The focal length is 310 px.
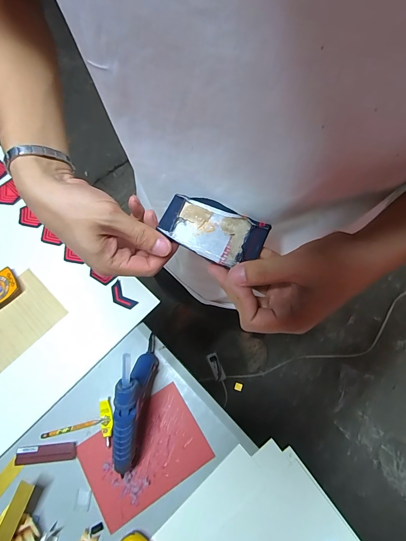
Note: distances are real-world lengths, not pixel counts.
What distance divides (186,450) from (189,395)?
0.284 ft

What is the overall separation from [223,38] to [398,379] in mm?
1403

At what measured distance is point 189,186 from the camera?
1.021ft

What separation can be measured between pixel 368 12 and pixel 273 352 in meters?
1.21

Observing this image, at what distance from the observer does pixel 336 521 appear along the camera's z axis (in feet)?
1.51

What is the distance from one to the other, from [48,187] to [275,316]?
0.22 metres

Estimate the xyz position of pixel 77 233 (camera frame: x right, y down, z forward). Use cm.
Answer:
(-10.7, -3.2, 26.0)

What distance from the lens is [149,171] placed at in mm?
317

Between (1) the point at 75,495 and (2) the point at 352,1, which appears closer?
(2) the point at 352,1

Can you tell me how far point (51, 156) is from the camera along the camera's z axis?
0.28 metres

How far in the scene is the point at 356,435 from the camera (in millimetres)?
1145

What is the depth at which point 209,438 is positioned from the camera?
522 millimetres

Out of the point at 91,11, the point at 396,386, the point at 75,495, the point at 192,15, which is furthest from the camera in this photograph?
the point at 396,386

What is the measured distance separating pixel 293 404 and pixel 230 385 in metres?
0.25

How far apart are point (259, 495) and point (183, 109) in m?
0.56

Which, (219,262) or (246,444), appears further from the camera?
(246,444)

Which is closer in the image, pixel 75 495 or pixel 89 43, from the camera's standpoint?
pixel 89 43

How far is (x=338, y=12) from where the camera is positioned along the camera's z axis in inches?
5.80

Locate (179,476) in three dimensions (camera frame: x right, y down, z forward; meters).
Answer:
(-0.039, 0.341, 0.508)

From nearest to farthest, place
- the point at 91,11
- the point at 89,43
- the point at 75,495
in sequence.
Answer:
1. the point at 91,11
2. the point at 89,43
3. the point at 75,495

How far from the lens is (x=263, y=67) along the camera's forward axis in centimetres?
18.4

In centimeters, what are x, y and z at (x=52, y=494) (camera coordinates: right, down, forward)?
(-24.6, 36.7, 50.1)

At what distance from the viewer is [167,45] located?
0.20 meters
